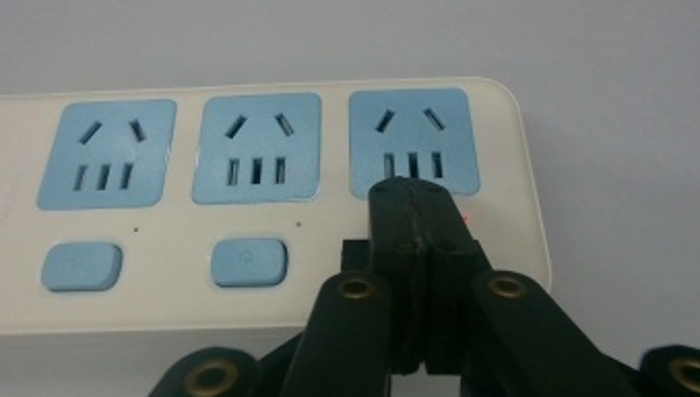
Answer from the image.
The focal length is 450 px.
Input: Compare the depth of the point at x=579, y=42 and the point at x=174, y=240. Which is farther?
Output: The point at x=579, y=42
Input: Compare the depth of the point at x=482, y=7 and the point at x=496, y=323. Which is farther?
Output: The point at x=482, y=7
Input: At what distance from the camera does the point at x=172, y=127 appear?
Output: 0.128 m
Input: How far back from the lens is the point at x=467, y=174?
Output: 0.116 m
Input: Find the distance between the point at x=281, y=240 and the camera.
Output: 0.112 m
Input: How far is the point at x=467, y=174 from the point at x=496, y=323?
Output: 0.059 m
